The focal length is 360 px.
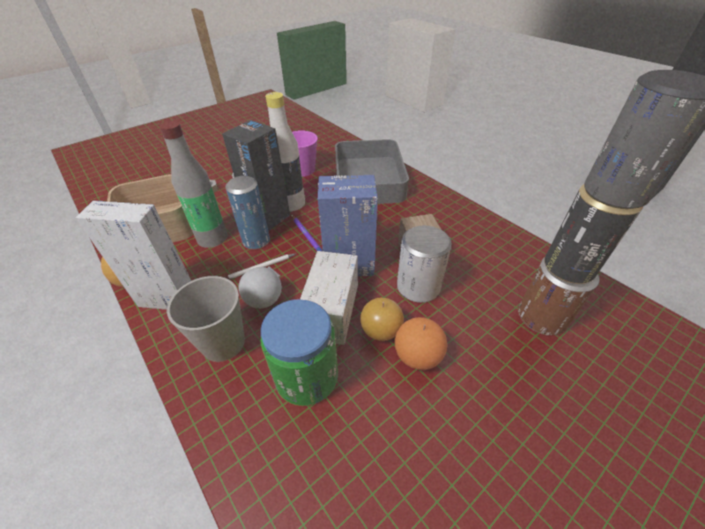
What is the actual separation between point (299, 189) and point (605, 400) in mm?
627

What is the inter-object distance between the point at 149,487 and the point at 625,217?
49.87 inches

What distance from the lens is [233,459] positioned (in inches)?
17.11

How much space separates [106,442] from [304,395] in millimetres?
1022

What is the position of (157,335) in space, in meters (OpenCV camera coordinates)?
(-0.304, 0.110, 0.561)

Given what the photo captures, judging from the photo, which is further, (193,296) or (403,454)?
(193,296)

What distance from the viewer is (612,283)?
0.624 meters

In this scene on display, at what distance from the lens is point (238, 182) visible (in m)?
0.620

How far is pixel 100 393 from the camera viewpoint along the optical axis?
1.212 m

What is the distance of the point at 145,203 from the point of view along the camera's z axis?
2.554 ft

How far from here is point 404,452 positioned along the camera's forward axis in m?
0.438

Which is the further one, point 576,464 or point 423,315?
point 423,315

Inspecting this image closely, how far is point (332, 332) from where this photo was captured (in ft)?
1.425

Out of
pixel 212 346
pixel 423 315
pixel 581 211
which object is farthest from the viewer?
pixel 423 315

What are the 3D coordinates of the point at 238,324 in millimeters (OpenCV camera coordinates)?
(-158, 83, 500)

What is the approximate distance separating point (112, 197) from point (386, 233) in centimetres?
54.9

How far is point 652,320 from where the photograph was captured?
0.569 m

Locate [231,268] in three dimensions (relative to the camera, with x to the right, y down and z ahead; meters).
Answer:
(-0.222, 0.007, 0.662)

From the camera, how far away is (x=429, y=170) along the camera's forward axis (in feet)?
7.148

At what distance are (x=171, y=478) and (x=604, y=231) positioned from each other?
1.206 meters

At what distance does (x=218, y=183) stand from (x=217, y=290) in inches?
16.84

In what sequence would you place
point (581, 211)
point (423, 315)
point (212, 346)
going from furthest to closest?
1. point (423, 315)
2. point (212, 346)
3. point (581, 211)

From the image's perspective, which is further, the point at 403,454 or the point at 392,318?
the point at 392,318
